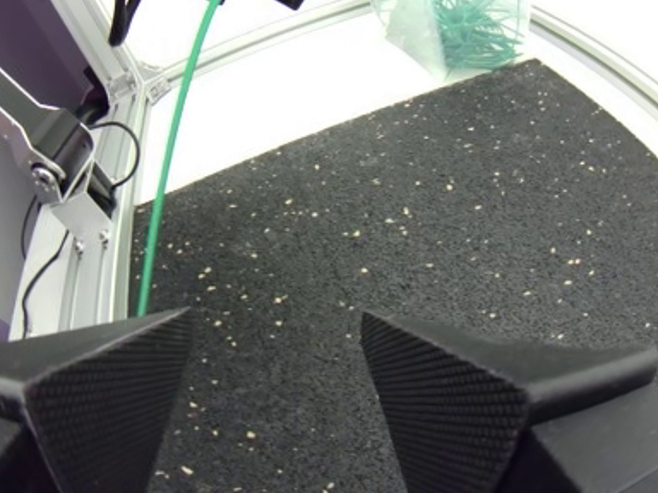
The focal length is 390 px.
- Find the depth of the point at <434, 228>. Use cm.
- 33.3 centimeters
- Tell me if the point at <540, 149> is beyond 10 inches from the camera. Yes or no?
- Yes
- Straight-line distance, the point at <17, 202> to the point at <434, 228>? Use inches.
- 72.9 inches
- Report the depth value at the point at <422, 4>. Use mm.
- 384 millimeters
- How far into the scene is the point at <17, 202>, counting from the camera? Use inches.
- 54.2 inches
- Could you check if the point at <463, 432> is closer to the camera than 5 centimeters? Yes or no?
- No
